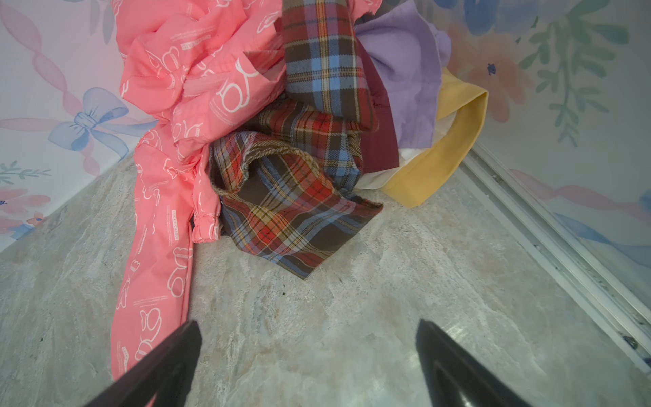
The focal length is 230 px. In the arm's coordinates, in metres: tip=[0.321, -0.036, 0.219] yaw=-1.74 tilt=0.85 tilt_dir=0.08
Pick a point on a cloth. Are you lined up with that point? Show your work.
Cloth: at (283, 171)
Going straight down, the gripper lands at: (351, 305)
Gap right in the image: about -0.038 m
Gap up in the image: about 0.107 m
Image right, in the arm's axes = (cos(yaw), sin(yaw)) = (cos(-1.74), sin(-1.74)) = (-0.168, -0.986)
Image up, in the arm's axes = (-sin(yaw), cos(yaw)) = (0.986, -0.168)
Move = gap right * image right + gap up * image up = -0.038 * (-0.168, -0.986) + 0.107 * (0.986, -0.168) = (0.112, 0.019) m
New position = tip + move = (0.321, -0.036) + (0.112, 0.019) = (0.433, -0.017) m
Length of the move = sqrt(0.112^2 + 0.019^2) = 0.114 m
Lined up (within 0.02 m)? 0.114 >= 0.02, so no
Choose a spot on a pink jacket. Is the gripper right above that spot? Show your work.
Pink jacket: at (202, 51)
Going straight down, the gripper lands at: (351, 305)
Gap right in the image: about -0.138 m
Gap up in the image: about 0.262 m
Image right, in the arm's axes = (cos(yaw), sin(yaw)) = (cos(-1.74), sin(-1.74)) = (-0.168, -0.986)
Image up, in the arm's axes = (-sin(yaw), cos(yaw)) = (0.986, -0.168)
Move = gap right * image right + gap up * image up = -0.138 * (-0.168, -0.986) + 0.262 * (0.986, -0.168) = (0.282, 0.092) m
New position = tip + move = (0.321, -0.036) + (0.282, 0.092) = (0.603, 0.056) m
Length of the move = sqrt(0.282^2 + 0.092^2) = 0.297 m
Lined up (within 0.02 m)? 0.297 >= 0.02, so no
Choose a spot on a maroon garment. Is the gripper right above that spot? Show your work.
Maroon garment: at (378, 141)
Going straight down, the gripper lands at: (351, 305)
Gap right in the image: about 0.046 m
Gap up in the image: about 0.150 m
Image right, in the arm's axes = (cos(yaw), sin(yaw)) = (cos(-1.74), sin(-1.74)) = (-0.168, -0.986)
Image up, in the arm's axes = (-sin(yaw), cos(yaw)) = (0.986, -0.168)
Move = gap right * image right + gap up * image up = 0.046 * (-0.168, -0.986) + 0.150 * (0.986, -0.168) = (0.140, -0.071) m
New position = tip + move = (0.321, -0.036) + (0.140, -0.071) = (0.461, -0.107) m
Length of the move = sqrt(0.140^2 + (-0.071)^2) = 0.157 m
Lined up (within 0.02 m)? 0.157 >= 0.02, so no
